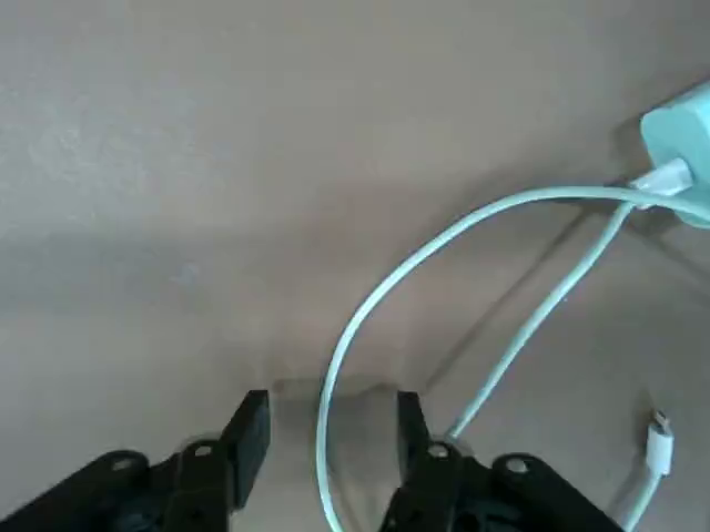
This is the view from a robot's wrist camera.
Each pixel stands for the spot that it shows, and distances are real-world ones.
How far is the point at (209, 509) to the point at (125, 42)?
About 5.7in apart.
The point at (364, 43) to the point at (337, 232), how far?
Estimated: 2.5in.
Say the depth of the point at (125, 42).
Estimated at 5.6in.
